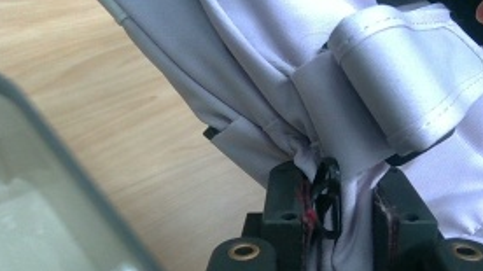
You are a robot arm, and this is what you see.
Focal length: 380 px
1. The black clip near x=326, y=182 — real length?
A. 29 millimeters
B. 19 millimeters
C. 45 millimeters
B. 19 millimeters
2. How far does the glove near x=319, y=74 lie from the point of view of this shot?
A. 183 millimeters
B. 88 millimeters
B. 88 millimeters
